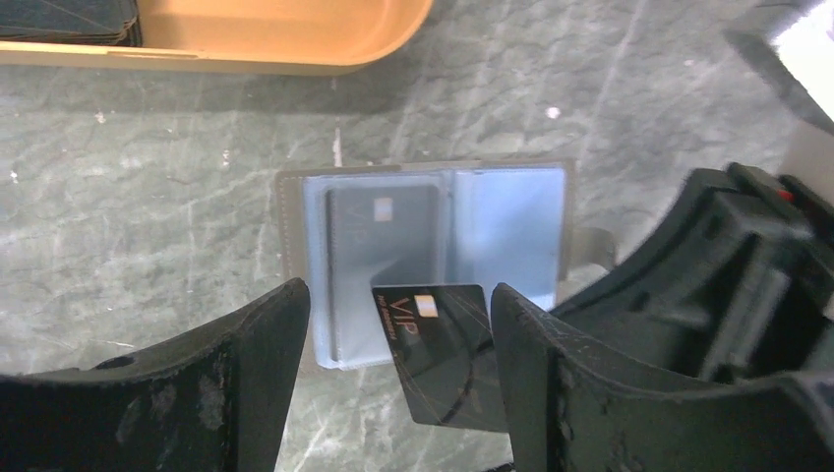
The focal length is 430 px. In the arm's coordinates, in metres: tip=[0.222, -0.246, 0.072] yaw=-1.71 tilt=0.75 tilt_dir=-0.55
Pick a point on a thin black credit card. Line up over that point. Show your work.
Thin black credit card: at (433, 315)
Where the gripper would land: (362, 252)
Offset right in the picture ~ 0.026 m
Offset up in the picture ~ -0.026 m
Picture right, in the arm's axes = (cos(yaw), sin(yaw)) = (cos(-1.71), sin(-1.71)) = (-0.139, -0.990)
Picture up, in the arm's axes = (-sin(yaw), cos(yaw)) = (0.990, -0.139)
Move = offset right * picture right + offset up * picture up = 0.026 * (-0.139, -0.990) + (-0.026) * (0.990, -0.139) = (-0.029, -0.022) m
Target = tip + move = (0.222, -0.246) + (-0.029, -0.022) = (0.193, -0.268) m
Length of the move = sqrt((-0.029)**2 + (-0.022)**2) = 0.036 m
Lined up before moving (within 0.02 m)? 0.036 >= 0.02, so no
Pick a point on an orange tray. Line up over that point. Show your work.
Orange tray: at (259, 36)
Where the gripper would land: (362, 252)
Offset right in the picture ~ -0.040 m
Offset up in the picture ~ 0.092 m
Picture right, in the arm's axes = (cos(yaw), sin(yaw)) = (cos(-1.71), sin(-1.71)) = (-0.139, -0.990)
Picture up, in the arm's axes = (-sin(yaw), cos(yaw)) = (0.990, -0.139)
Move = offset right * picture right + offset up * picture up = -0.040 * (-0.139, -0.990) + 0.092 * (0.990, -0.139) = (0.097, 0.027) m
Target = tip + move = (0.222, -0.246) + (0.097, 0.027) = (0.319, -0.219) m
Length of the move = sqrt(0.097**2 + 0.027**2) = 0.101 m
Lined up before moving (within 0.02 m)? 0.101 >= 0.02, so no
